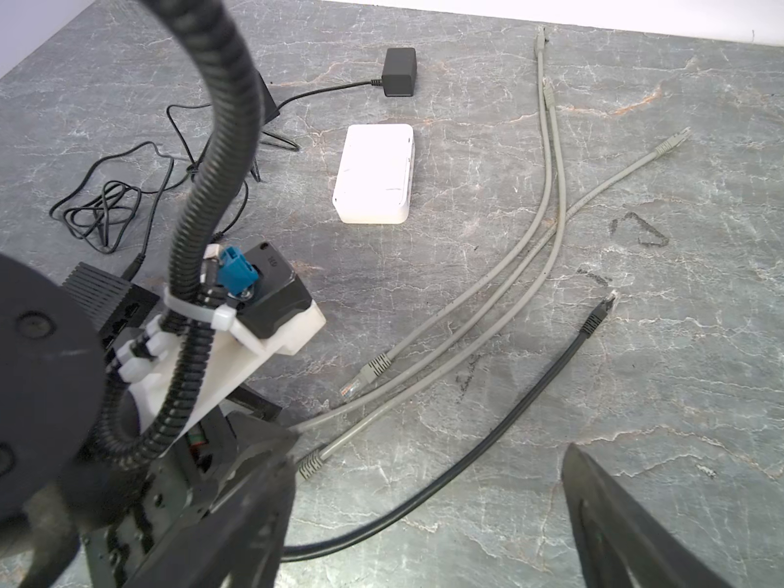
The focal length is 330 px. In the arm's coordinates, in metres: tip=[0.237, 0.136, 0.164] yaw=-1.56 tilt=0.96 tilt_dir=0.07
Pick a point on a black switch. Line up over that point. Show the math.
Black switch: at (100, 298)
Going straight down, the gripper lands at: (443, 470)
Error right in the picture ≈ -0.283 m
Error up in the picture ≈ 0.122 m
Picture right, in the arm's axes = (cos(yaw), sin(yaw)) = (cos(-1.56), sin(-1.56)) = (0.011, -1.000)
Picture up, in the arm's axes = (-sin(yaw), cos(yaw)) = (1.000, 0.011)
Move = error right × picture right + error up × picture up = -0.283 × (0.011, -1.000) + 0.122 × (1.000, 0.011) = (0.119, 0.284) m
New position = tip + move = (0.237, 0.136) + (0.119, 0.284) = (0.356, 0.420) m
Length of the move = √(0.119² + 0.284²) = 0.308 m
Already lined up (within 0.02 m)? 0.308 ≥ 0.02, so no
